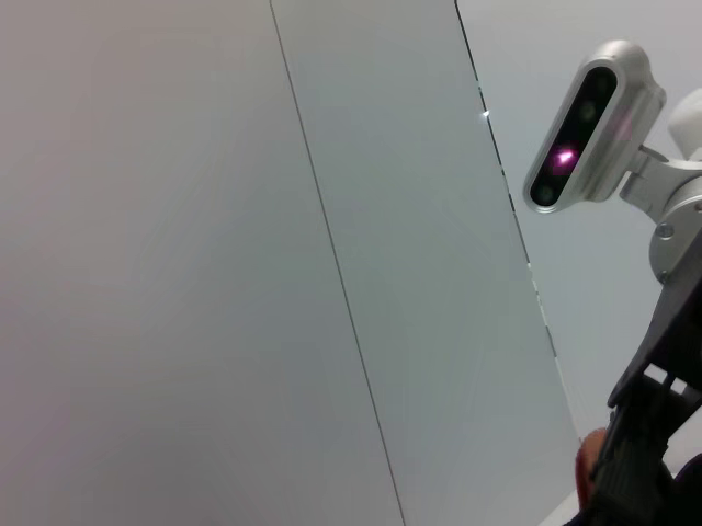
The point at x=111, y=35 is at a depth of 51.5 cm.
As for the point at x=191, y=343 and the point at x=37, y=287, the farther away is the point at x=191, y=343.
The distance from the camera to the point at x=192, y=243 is 52.0 cm.
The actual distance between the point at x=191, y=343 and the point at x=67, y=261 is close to 10.6 cm.
